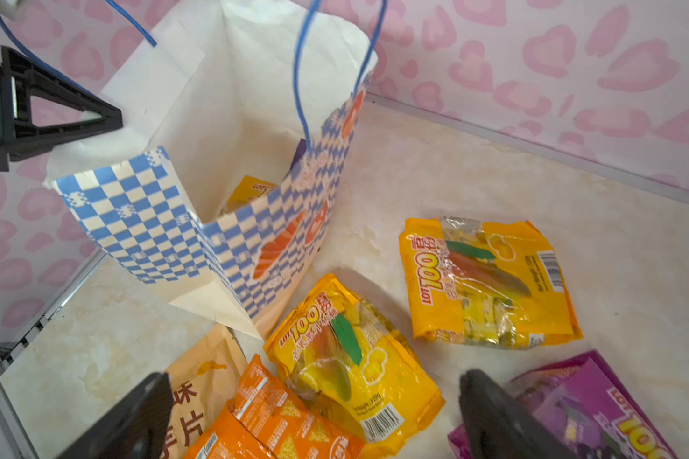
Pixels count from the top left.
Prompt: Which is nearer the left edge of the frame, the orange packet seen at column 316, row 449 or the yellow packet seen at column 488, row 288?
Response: the orange packet

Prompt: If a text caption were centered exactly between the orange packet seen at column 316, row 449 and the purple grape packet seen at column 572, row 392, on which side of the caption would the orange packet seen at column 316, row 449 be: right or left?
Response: left

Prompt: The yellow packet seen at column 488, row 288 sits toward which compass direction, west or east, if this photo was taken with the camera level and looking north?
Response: east

